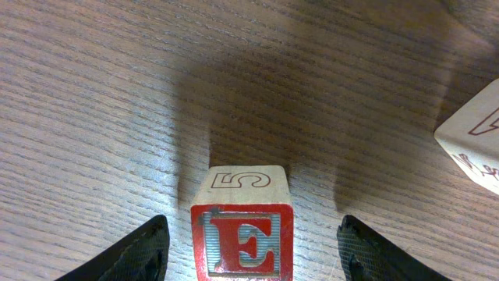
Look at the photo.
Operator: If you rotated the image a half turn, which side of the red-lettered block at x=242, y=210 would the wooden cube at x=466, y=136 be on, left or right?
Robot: left
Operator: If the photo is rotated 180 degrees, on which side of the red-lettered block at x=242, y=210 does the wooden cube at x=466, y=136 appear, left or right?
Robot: left
